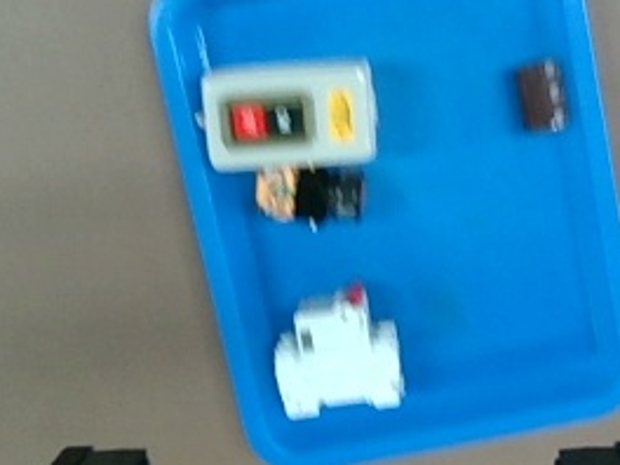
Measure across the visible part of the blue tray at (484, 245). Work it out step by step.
Real span ~ 26.3 cm
Edges: (198, 233), (610, 149)
Span in the image = sqrt((610 - 198)**2 + (233 - 149)**2) = 420 px
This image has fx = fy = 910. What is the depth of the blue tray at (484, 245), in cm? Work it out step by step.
Distance = focal length * real span / span in the image = 910 * 26.3 / 420 = 57.0 cm
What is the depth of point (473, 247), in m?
0.602
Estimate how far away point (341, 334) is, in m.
0.572
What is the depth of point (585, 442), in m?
0.627
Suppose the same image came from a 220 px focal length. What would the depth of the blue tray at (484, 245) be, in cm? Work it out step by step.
Distance = focal length * real span / span in the image = 220 * 26.3 / 420 = 13.8 cm
